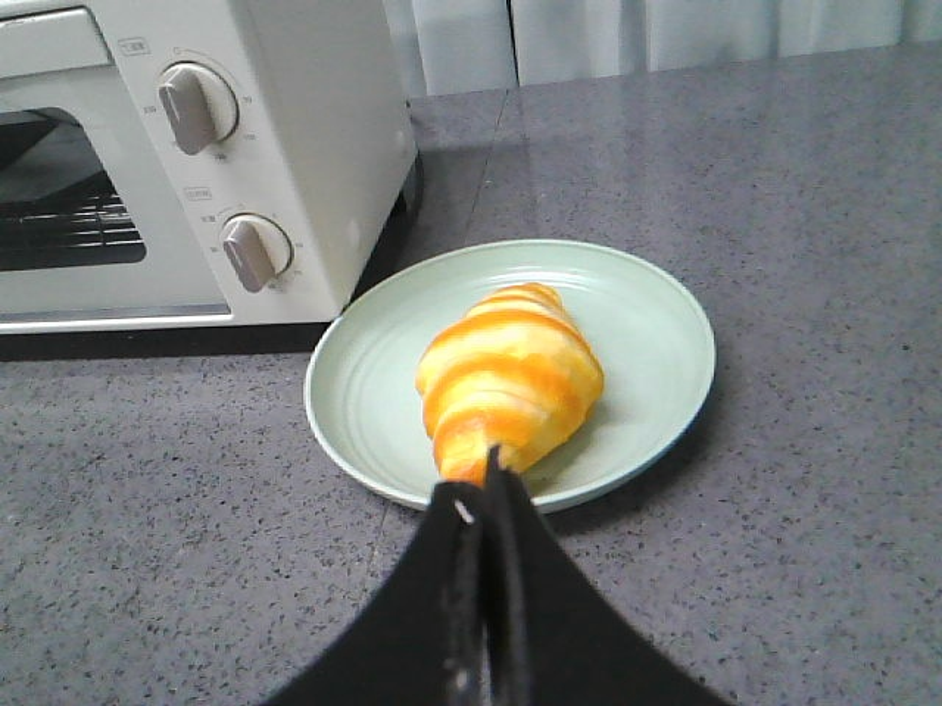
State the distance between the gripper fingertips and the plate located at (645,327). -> Roughly 274 millimetres
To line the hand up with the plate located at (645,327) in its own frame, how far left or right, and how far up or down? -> Right 87 millimetres, down 56 millimetres
